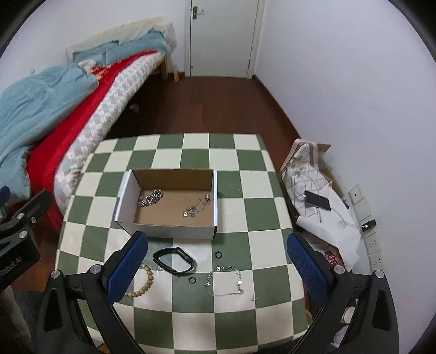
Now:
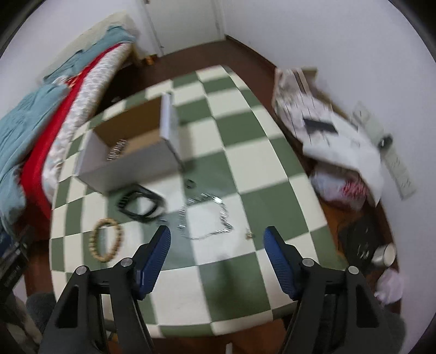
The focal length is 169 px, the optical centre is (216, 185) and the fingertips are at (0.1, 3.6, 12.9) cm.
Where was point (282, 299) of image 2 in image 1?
[266, 339]
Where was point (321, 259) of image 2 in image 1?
[295, 318]
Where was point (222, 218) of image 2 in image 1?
[237, 285]
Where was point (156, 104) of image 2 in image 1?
[203, 175]
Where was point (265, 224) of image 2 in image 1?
[264, 292]
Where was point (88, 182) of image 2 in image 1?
[121, 225]
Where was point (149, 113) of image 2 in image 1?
[194, 178]
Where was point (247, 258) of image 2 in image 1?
[249, 312]
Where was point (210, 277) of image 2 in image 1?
[221, 321]
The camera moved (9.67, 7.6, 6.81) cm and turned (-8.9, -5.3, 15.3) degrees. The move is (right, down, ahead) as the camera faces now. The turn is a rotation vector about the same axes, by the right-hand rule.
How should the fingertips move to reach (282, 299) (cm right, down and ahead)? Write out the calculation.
Match in image 1: (266, 339)
Lens distortion: too large to triangulate
Depth by eye ≈ 15.6 cm
Right of the camera ≈ 7.9 cm
Down from the camera ≈ 13.7 cm
From the fingertips = (right, down, depth) - fingertips = (7.9, 13.7, 15.6) - (0.1, 3.6, 12.9) = (7.8, 10.1, 2.7) cm
Between the fingers? no
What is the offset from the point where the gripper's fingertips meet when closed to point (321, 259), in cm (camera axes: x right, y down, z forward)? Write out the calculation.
Match in image 1: (295, 318)
Lens distortion: too large to triangulate
Depth by eye ≈ 16.8 cm
Right of the camera ≈ 13.3 cm
Down from the camera ≈ 9.5 cm
From the fingertips = (right, down, depth) - fingertips = (13.3, 9.5, 16.8) - (0.1, 3.6, 12.9) = (13.2, 5.9, 3.9) cm
Between the fingers? no
